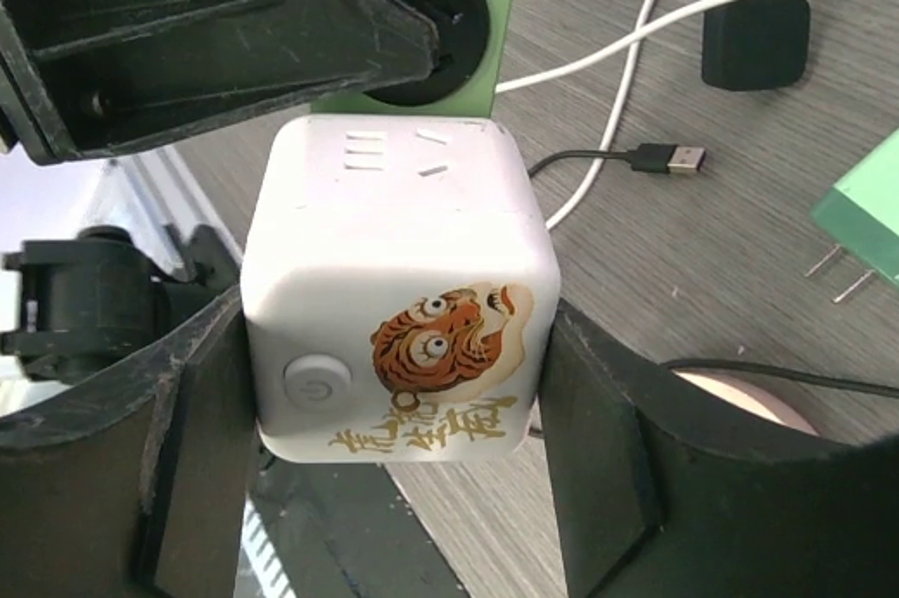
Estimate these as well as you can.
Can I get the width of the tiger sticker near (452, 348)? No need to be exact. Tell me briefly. 3 cm, roughly.
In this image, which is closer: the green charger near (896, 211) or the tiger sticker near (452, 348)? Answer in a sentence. The nearer one is the tiger sticker.
